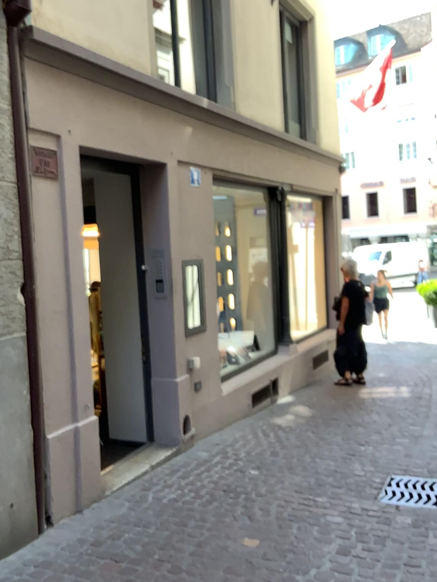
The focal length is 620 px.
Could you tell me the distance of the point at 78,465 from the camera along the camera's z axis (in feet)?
12.8

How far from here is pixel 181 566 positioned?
10.3 feet

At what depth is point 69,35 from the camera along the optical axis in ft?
12.8

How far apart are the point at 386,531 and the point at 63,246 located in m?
2.48

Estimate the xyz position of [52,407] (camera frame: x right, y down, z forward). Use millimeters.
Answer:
(-985, 688, 3692)

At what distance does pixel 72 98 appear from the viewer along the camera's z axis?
3.88 m

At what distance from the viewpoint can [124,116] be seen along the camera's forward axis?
4409 mm

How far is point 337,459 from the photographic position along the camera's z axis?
4937mm

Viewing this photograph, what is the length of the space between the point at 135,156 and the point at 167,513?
8.13 ft

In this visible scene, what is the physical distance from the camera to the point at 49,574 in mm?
3044

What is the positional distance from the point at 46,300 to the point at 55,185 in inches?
27.4

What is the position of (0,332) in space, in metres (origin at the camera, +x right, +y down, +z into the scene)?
(-1.14, 0.22, 3.24)

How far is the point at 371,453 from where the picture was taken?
508 centimetres

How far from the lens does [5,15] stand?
328cm

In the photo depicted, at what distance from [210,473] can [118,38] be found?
3.23 metres

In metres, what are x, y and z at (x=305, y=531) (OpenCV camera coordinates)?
(0.49, 1.35, 3.57)
